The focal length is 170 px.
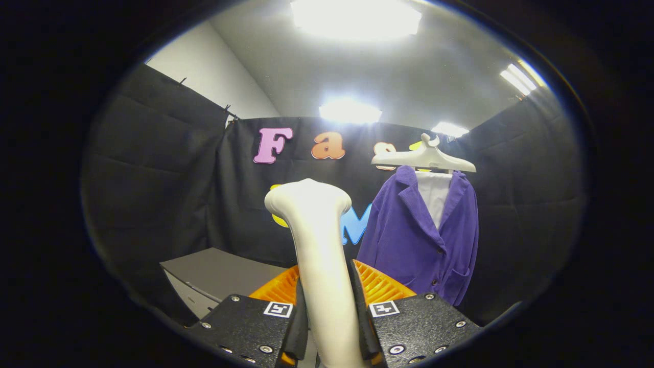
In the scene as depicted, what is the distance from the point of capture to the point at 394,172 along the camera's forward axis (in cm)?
100.3

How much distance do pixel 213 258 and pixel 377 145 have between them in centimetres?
115.3

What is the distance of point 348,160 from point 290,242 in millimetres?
686

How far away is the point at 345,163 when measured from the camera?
104.9 centimetres

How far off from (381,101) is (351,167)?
2.008 metres

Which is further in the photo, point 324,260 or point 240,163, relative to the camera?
point 240,163

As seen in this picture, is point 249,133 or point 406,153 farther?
point 249,133

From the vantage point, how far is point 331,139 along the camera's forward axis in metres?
1.088

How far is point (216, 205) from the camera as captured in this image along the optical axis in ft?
2.971

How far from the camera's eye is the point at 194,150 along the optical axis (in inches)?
30.29

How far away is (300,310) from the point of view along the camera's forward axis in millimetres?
66

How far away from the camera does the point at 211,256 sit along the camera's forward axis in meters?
0.468

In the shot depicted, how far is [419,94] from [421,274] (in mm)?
2636

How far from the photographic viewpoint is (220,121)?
97.7 cm

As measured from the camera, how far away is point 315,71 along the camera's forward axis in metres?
1.620

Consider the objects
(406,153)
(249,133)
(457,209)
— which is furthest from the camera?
(249,133)

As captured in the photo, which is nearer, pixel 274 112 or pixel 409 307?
pixel 409 307

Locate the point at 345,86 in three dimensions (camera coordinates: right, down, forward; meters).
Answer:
(0.194, -1.709, 1.943)

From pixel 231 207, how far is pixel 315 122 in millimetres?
880

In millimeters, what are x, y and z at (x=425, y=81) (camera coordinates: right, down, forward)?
(1259, -1688, 1493)

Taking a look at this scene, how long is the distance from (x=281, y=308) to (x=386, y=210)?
41.6 cm

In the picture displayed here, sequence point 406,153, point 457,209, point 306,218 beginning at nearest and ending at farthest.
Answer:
point 306,218 < point 457,209 < point 406,153

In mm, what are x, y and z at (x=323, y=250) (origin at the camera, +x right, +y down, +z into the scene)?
(-6, 49, 113)
